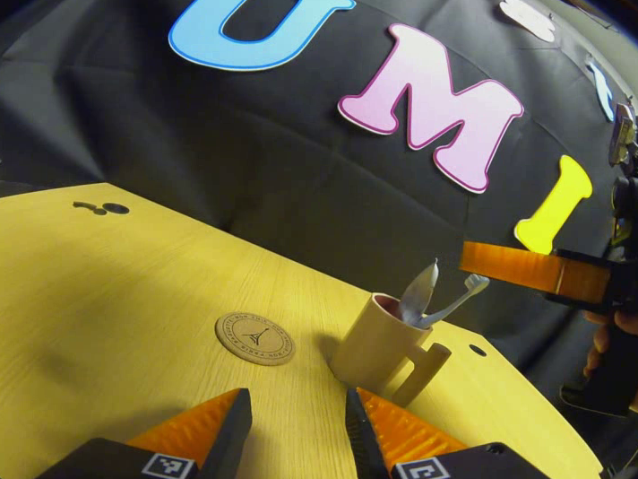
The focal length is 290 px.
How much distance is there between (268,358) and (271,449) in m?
0.117

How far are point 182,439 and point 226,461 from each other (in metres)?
0.021

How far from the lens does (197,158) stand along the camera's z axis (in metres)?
0.511

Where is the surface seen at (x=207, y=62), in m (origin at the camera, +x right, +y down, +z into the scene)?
(-0.197, -0.382, 0.409)

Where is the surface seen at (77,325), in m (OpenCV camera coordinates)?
(-0.200, 0.074, 0.165)

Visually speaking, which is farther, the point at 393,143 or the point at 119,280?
the point at 393,143

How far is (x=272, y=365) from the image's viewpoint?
254 mm

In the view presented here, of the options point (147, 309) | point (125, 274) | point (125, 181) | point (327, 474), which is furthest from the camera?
point (125, 181)

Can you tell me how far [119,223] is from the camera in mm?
386

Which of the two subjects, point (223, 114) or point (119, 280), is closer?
point (119, 280)

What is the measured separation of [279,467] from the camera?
0.131m

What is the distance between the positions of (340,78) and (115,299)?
520mm

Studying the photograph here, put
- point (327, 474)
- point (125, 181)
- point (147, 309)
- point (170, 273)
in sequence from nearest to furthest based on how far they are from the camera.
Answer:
point (327, 474) < point (147, 309) < point (170, 273) < point (125, 181)

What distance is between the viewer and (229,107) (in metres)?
0.464

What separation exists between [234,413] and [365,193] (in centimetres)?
50.0

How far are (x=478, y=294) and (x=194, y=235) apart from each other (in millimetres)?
687

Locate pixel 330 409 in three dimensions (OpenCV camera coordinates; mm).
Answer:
(12, 175, 220)

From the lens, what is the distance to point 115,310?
21.2cm

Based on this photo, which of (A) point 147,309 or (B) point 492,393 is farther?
(B) point 492,393

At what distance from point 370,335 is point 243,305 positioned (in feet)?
0.557

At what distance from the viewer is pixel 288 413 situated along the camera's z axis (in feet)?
0.642

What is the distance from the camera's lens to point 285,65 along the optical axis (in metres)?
0.434

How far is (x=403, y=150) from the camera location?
0.512m
